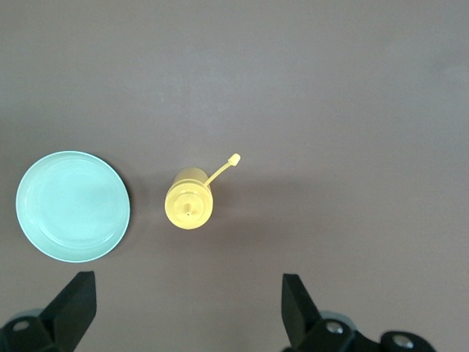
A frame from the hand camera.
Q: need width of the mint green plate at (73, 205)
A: 19.5 cm
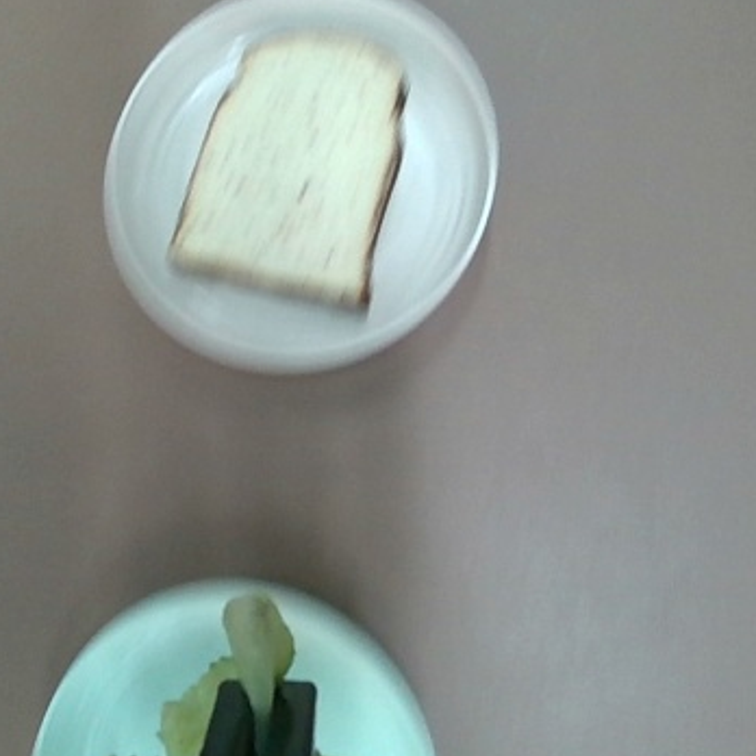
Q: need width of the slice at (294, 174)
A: 10.2 cm
